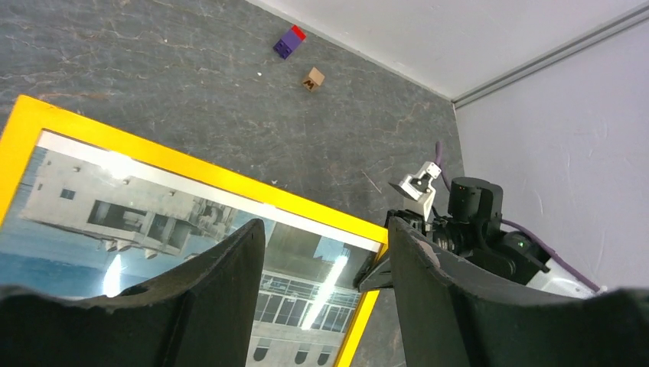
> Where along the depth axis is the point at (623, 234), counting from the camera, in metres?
About 0.672 metres.
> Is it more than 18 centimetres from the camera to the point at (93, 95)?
Yes.
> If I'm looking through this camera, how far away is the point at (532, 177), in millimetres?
About 832 millimetres.
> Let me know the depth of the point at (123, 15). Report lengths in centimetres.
About 48.0 centimetres.
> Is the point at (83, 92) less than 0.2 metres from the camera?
No.
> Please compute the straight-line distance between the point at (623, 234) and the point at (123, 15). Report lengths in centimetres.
About 99.0 centimetres.
